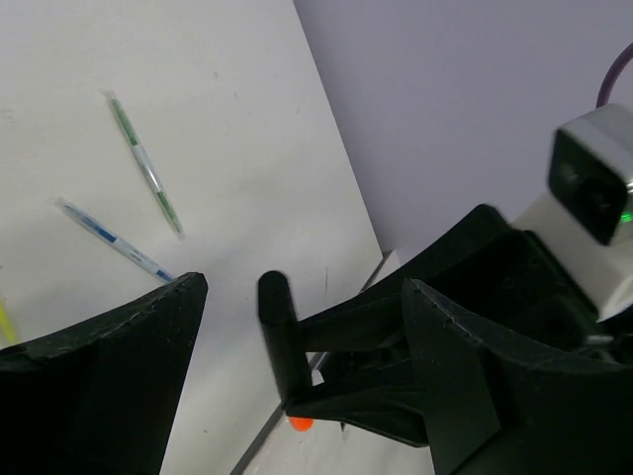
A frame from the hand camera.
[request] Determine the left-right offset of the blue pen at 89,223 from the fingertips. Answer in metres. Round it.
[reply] 0.19 m to the left.
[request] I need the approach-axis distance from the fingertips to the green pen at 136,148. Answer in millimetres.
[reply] About 223 mm.
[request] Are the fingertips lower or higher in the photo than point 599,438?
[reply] Higher.
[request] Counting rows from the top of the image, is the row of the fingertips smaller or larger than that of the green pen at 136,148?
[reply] Larger.
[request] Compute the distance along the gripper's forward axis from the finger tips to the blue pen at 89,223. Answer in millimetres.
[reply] About 134 mm.
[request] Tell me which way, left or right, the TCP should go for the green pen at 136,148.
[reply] Left.
